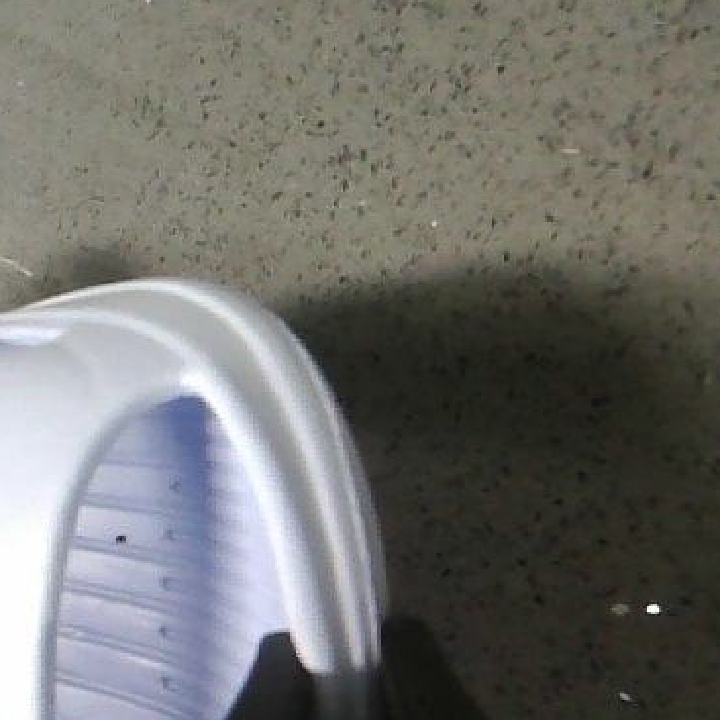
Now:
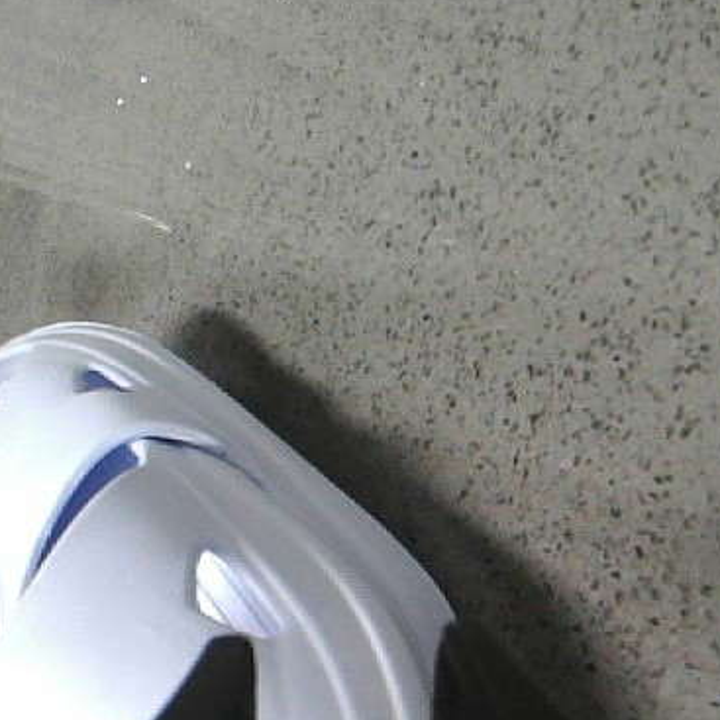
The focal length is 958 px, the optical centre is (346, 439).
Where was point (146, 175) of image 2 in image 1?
[22, 183]
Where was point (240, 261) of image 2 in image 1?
[134, 254]
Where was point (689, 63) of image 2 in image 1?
[597, 6]
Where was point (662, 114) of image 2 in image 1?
[573, 56]
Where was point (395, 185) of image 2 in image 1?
[300, 157]
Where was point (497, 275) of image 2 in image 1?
[415, 230]
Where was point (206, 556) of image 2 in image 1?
moved
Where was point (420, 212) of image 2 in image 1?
[329, 180]
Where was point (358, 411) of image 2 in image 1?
hidden
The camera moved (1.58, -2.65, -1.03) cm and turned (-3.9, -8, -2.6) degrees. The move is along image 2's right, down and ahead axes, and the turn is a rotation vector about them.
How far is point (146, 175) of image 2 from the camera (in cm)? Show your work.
Same point in image 1: (22, 183)
Lens distortion: small
Without the rotation = (22, 183) rotated by (3.9, 8, 2.6) degrees = (173, 111)
Shift in y = 111 - 175 = -64 px
Pixels from centre = 111 - 439 = -328 px
Depth = (focal length * move down - pixels from centre * move ahead) / shift = (958 * (-2.65) - (-328) * (-1.03)) / (-64) = (-2538.7 - 337.84) / (-64) = -2876.54 / (-64) = 44.9 cm
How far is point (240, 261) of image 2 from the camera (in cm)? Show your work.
Same point in image 1: (134, 254)
Lens distortion: small
Without the rotation = (134, 254) rotated by (3.9, 8, 2.6) degrees = (279, 183)
Shift in y = 183 - 261 = -78 px
Pixels from centre = 183 - 439 = -256 px
Depth = (focal length * move down - pixels from centre * move ahead) / shift = (958 * (-2.65) - (-256) * (-1.03)) / (-78) = (-2538.7 - 263.68) / (-78) = -2802.38 / (-78) = 35.9 cm
